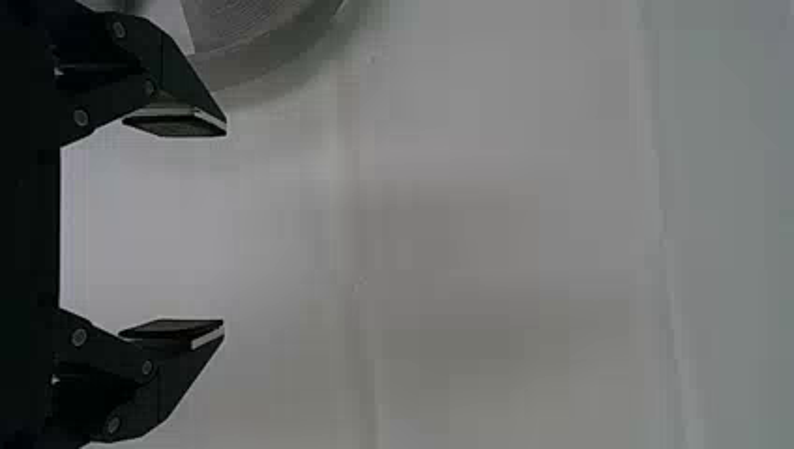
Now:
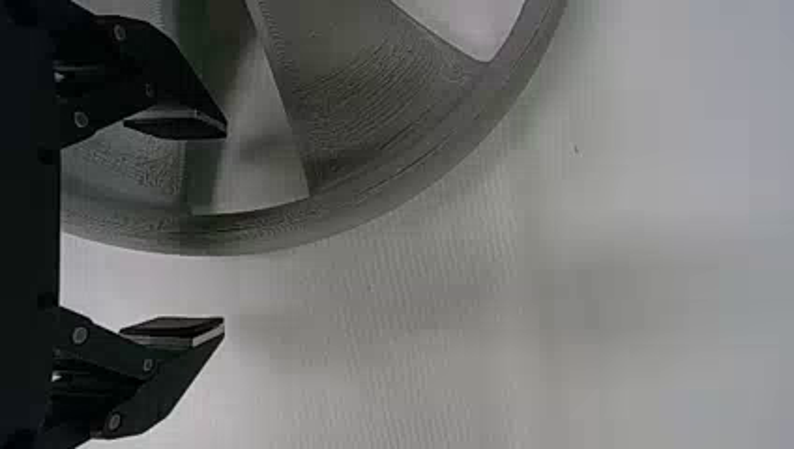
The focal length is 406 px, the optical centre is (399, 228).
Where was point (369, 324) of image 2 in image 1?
[239, 160]
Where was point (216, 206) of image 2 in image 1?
hidden
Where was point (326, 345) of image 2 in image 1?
[209, 173]
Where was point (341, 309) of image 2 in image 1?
[220, 150]
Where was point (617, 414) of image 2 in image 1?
[398, 224]
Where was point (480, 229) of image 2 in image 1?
[313, 104]
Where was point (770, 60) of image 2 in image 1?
[488, 21]
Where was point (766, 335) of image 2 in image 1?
[486, 180]
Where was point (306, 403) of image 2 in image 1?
[193, 211]
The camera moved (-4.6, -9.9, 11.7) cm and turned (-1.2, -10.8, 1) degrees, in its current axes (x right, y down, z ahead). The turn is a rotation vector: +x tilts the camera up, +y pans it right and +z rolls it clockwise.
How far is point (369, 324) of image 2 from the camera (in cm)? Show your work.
Match in image 1: (239, 160)
Lens distortion: small
With the camera's turn undone = (239, 160) rotated by (1.2, 10.8, -1) degrees = (321, 157)
Parallax in y = 157 - 324 = -167 px
Pixels from centre = 157 - 228 = -71 px
Depth = (focal length * move down - pixels from centre * move ahead) / parallax = (406 * (-9.9) - (-71) * 11.7) / (-167) = (-4019.4 - (-830.7)) / (-167) = -3188.7 / (-167) = 19.1 cm
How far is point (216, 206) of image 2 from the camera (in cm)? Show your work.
Match in image 1: hidden, so can't triangulate
Depth by eye ≈ 19.0 cm
